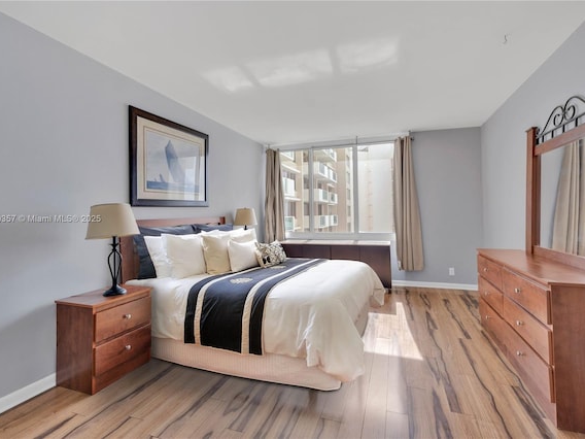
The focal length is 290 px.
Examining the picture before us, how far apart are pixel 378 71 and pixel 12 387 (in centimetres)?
360

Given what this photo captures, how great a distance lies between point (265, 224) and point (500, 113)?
3.83 m

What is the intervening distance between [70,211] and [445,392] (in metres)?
2.99

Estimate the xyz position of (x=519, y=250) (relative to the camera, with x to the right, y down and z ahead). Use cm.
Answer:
(222, 31, 280)

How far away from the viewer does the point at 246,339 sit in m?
2.01

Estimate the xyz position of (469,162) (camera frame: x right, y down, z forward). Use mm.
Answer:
(2680, -866, 4369)

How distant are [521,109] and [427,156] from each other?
1.63 m

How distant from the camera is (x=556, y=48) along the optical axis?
228cm

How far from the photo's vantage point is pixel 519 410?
5.62ft

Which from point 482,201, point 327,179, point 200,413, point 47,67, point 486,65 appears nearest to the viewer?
point 200,413

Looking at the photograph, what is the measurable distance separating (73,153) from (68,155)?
0.04 m

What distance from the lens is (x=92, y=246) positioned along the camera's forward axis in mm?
2429

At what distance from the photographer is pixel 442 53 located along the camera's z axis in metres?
2.33

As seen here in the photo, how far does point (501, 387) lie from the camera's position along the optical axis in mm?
1943

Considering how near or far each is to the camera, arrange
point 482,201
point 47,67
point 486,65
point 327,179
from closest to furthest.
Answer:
point 47,67 → point 486,65 → point 482,201 → point 327,179

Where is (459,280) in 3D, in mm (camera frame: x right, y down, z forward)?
(2591, 949, 4460)

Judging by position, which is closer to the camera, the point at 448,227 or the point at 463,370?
the point at 463,370

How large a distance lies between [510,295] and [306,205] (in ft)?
12.1

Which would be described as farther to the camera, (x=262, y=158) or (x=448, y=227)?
(x=262, y=158)

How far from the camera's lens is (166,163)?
10.3 ft

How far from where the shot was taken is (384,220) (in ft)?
16.1

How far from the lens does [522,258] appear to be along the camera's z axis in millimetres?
2381
